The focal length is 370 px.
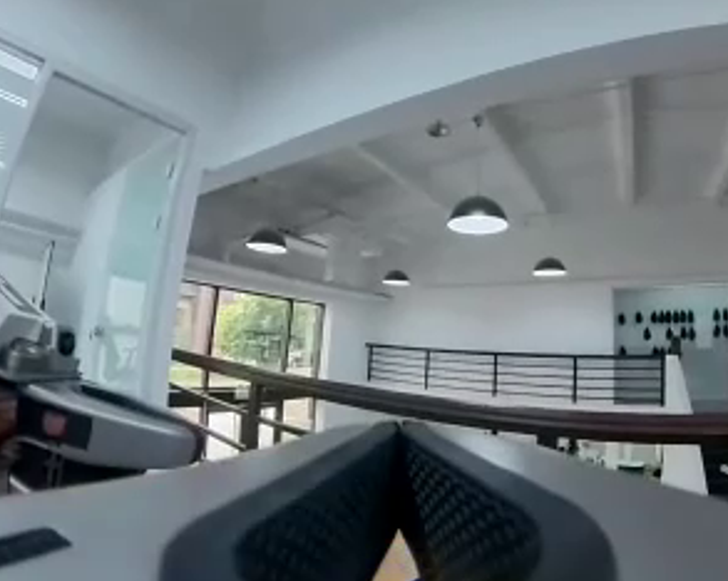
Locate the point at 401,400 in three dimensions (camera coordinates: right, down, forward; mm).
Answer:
(127, 394, 1315)

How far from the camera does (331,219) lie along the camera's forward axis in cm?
647.5

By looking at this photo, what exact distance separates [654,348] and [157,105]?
7.80 meters

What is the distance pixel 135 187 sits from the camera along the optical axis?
2187 mm

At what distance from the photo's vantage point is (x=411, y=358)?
24.295 ft

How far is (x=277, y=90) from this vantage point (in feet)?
6.74

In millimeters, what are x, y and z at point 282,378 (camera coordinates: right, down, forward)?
(-383, 412, 1747)

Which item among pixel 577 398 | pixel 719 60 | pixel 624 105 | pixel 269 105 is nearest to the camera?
pixel 719 60

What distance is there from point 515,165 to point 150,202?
13.159 feet

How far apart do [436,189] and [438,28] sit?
418.9 cm

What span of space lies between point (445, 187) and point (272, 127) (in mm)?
3832

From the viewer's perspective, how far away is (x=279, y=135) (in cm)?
192.1

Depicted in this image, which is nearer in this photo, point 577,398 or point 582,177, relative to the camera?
point 582,177

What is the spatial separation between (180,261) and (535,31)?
2227 millimetres

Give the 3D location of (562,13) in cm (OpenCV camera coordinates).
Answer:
(71.4, -100.8, 103.2)

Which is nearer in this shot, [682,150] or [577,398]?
[682,150]

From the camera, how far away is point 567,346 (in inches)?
228.55

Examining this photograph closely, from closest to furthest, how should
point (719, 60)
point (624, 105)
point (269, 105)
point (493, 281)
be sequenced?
1. point (719, 60)
2. point (269, 105)
3. point (624, 105)
4. point (493, 281)

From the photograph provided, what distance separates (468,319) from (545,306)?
1438 mm

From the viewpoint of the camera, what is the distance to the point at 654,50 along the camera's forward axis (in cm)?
88.6

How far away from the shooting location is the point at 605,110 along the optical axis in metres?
3.29

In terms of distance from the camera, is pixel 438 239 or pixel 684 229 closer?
pixel 684 229

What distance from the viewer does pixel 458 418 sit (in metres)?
1.16
